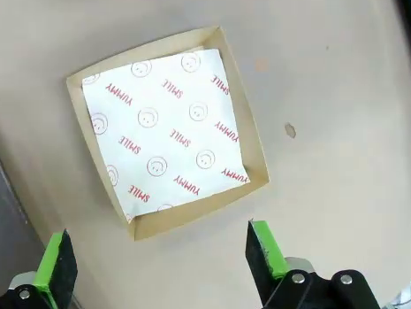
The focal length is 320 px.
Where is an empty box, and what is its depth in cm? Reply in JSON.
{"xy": [168, 131], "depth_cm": 27.7}
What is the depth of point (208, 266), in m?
0.301
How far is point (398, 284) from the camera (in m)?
0.375
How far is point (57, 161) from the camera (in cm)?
26.3
